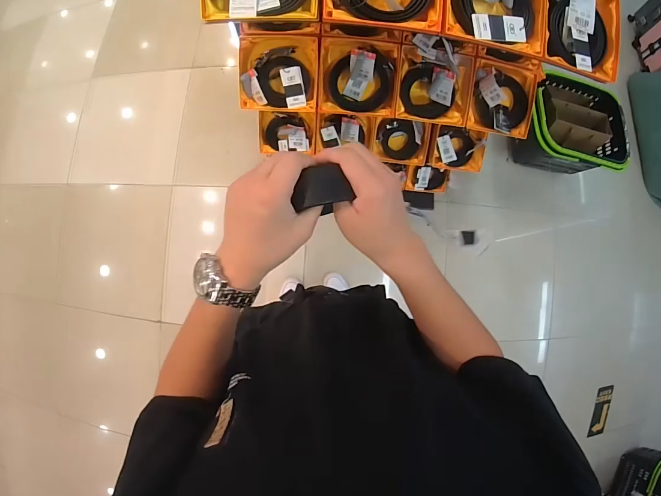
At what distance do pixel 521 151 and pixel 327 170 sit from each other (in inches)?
59.11

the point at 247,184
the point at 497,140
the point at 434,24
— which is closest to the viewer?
the point at 247,184

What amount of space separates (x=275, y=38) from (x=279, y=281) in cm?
108.4

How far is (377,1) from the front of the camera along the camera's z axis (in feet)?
1.336

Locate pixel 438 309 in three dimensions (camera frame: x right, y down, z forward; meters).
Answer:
(0.117, 0.067, 0.386)

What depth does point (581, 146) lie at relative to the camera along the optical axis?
4.243 ft

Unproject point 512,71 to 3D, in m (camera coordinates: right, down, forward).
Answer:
(0.384, -0.353, 0.633)

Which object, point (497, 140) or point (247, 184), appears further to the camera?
point (497, 140)

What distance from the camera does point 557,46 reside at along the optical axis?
396mm

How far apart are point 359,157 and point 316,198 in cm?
5.4

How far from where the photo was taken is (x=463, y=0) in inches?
14.85

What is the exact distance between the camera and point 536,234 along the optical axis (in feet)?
5.285

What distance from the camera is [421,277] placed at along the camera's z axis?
0.369 m

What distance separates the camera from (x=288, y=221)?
317mm

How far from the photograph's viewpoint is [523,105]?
66.3 cm

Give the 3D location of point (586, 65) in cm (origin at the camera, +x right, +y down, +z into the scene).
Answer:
(38.3, -25.6, 39.5)

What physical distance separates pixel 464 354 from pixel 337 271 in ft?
3.661

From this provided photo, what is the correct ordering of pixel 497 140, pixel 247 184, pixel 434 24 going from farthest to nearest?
pixel 497 140 > pixel 434 24 > pixel 247 184

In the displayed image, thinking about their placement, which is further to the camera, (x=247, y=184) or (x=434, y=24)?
(x=434, y=24)

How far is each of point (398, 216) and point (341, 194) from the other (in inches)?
2.30

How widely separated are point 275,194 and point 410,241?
0.468 ft

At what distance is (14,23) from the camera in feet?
5.030
